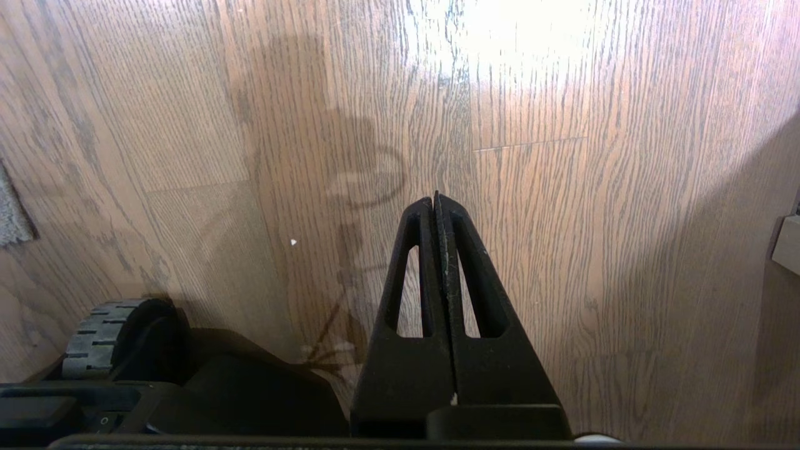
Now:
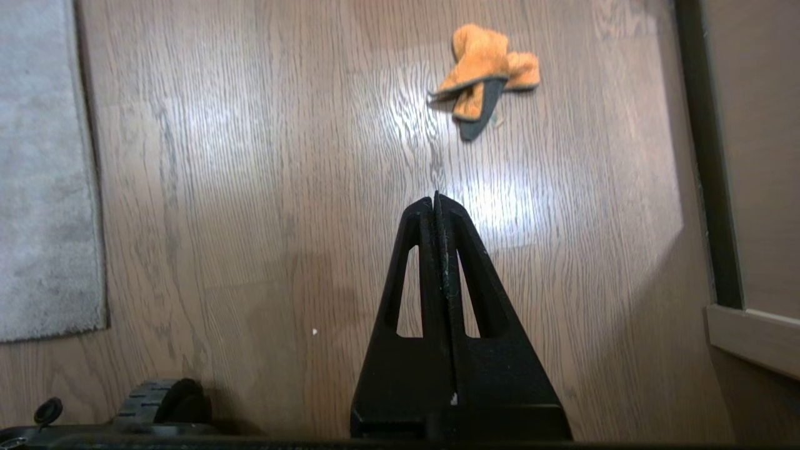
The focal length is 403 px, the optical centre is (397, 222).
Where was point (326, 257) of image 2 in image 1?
[299, 151]
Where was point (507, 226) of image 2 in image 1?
[550, 110]
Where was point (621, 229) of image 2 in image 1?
[707, 116]
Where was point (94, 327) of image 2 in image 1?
[17, 240]
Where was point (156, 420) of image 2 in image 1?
[114, 360]
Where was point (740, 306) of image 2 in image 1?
out of view
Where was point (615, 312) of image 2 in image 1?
[667, 222]
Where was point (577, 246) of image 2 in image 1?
[640, 139]
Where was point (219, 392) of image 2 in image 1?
[192, 304]
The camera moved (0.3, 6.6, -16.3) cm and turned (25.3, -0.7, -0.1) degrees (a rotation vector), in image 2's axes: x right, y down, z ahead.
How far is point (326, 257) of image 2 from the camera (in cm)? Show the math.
Same point in image 1: (299, 151)
Lens distortion: small
Corrected for the turn = (299, 151) rotated by (-25.3, 0.7, 0.1) degrees = (302, 332)
Shift in y = 332 − 257 = 75 px
Pixels from centre = 332 − 222 = 110 px
Depth = (focal length × move down − pixels from centre × move ahead) / shift = (403 × 6.6 − 110 × (-16.3)) / 75 = (2659.8 − (-1793)) / 75 = 4452.8 / 75 = 59.4 cm
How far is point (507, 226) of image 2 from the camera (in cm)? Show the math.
Same point in image 1: (550, 110)
Lens distortion: small
Corrected for the turn = (550, 110) rotated by (-25.3, 0.7, 0.1) degrees = (552, 292)
Shift in y = 292 − 226 = 66 px
Pixels from centre = 292 − 222 = 70 px
Depth = (focal length × move down − pixels from centre × move ahead) / shift = (403 × 6.6 − 70 × (-16.3)) / 66 = (2659.8 − (-1141)) / 66 = 3800.8 / 66 = 57.6 cm
